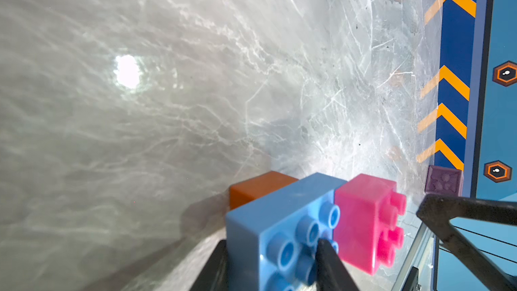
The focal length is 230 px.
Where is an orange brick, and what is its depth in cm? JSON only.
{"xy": [249, 190], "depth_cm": 10.7}
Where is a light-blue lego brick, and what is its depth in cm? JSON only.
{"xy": [276, 227], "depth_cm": 7.8}
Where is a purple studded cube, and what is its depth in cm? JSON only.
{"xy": [444, 180], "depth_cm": 46.3}
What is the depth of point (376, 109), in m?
0.242
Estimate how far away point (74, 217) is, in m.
0.070
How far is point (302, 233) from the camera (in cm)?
8.5
